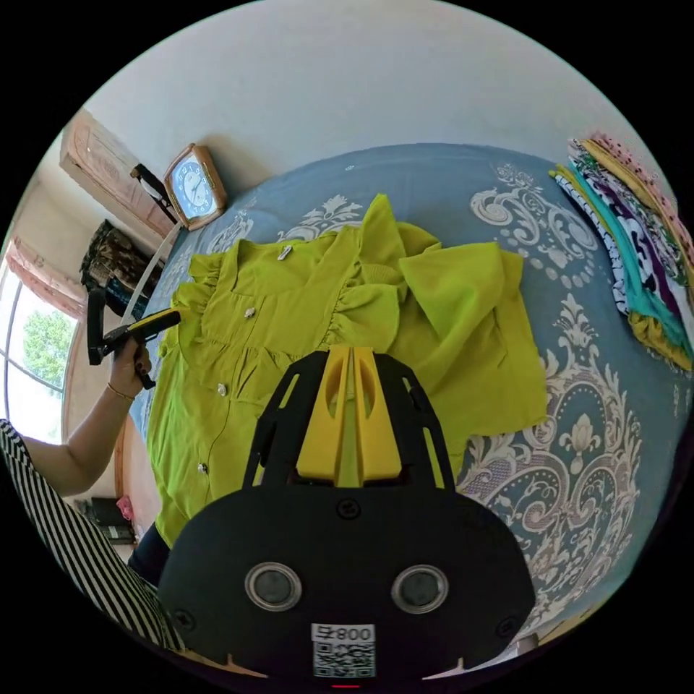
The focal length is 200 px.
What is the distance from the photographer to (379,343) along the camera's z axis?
0.616ft

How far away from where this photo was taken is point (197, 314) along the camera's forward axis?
337 mm

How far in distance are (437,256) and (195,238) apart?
0.873m

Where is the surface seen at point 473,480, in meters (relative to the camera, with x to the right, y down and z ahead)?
(0.107, 0.107, 0.132)

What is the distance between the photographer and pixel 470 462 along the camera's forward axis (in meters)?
0.138

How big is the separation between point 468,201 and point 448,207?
0.038m

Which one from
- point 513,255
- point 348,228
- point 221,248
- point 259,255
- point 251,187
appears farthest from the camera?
point 251,187

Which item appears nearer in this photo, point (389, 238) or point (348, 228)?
point (389, 238)

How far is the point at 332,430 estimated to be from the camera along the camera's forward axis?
0.071m

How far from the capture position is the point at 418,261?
184 mm

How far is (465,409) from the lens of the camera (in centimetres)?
15.2

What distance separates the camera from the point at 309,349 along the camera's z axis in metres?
0.222

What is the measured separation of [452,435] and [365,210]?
331 mm

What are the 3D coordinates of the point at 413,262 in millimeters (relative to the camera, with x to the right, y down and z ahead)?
(67, -91, 185)

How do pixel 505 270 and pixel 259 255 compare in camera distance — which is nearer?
pixel 505 270

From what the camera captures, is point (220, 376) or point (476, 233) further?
point (220, 376)

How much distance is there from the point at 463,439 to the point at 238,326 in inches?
12.61

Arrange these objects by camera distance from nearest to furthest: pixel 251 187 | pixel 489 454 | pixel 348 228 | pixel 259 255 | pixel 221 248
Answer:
pixel 489 454, pixel 348 228, pixel 259 255, pixel 221 248, pixel 251 187

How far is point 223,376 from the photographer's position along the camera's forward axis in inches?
10.33

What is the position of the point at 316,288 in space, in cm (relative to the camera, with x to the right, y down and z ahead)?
(-3.7, -7.9, 24.2)

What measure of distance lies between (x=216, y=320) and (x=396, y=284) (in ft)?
0.983

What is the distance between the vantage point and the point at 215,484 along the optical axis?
7.88 inches

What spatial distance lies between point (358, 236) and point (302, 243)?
0.104m
